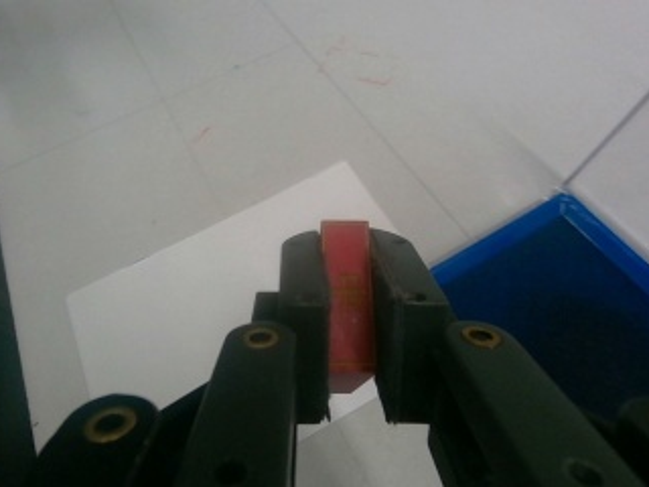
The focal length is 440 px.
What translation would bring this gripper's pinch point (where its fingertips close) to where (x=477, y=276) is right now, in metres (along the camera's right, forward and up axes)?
(0.056, 0.062, -0.007)

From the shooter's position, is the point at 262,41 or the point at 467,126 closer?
the point at 467,126

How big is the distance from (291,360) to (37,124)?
0.268m

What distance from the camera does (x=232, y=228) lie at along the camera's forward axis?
211 mm

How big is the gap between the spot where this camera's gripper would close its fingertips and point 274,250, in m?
0.094

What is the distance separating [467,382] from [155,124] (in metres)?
0.237

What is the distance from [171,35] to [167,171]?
116mm

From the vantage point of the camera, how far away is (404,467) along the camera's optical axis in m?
0.157

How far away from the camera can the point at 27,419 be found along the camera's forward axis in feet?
0.603

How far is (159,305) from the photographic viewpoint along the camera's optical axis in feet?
0.635

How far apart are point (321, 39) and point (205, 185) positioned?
125 mm

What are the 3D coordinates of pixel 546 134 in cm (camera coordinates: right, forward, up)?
(11.2, 22.7, 5.5)

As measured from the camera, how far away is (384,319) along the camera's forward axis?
0.083 metres

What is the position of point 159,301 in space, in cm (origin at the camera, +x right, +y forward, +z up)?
(-7.4, 19.5, -2.6)

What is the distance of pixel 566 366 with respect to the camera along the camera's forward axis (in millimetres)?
156

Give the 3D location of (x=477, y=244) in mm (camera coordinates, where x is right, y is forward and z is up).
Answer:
(61, 179, 0)

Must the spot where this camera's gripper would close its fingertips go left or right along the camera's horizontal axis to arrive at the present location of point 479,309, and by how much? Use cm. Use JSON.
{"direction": "right", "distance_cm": 5.4}

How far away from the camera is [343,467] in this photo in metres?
0.158

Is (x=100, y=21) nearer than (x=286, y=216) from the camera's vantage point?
No

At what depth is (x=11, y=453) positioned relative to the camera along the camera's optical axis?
0.580ft

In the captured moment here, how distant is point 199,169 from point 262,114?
0.159 ft

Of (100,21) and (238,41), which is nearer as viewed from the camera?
(238,41)

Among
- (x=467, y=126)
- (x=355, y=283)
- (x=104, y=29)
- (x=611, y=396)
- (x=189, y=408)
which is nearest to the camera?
(x=189, y=408)

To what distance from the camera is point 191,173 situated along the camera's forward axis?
0.753 feet

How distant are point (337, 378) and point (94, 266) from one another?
16.2 cm

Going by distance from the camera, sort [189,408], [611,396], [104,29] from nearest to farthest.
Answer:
1. [189,408]
2. [611,396]
3. [104,29]

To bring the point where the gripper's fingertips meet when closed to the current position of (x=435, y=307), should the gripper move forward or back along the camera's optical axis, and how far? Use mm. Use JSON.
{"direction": "back", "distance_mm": 37}
